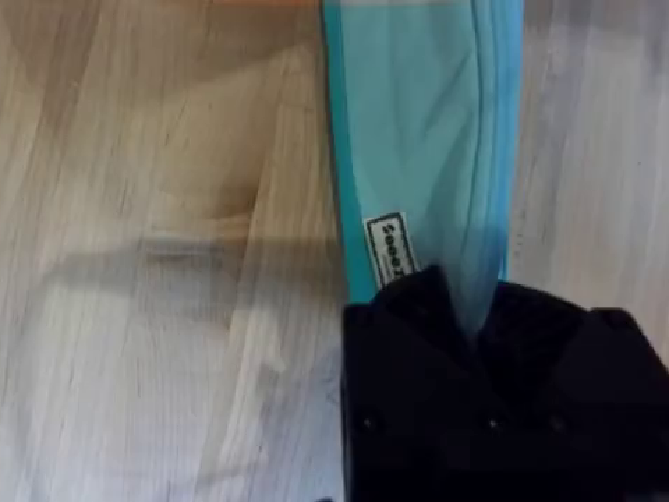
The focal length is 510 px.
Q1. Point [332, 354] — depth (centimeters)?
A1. 24.8 cm

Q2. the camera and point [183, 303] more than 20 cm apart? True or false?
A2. true

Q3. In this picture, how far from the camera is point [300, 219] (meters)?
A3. 0.252 m

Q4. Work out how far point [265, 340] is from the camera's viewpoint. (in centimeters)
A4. 24.4 cm

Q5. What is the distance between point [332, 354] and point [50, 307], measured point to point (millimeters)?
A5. 132 mm

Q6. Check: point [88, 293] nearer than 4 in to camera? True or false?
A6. false

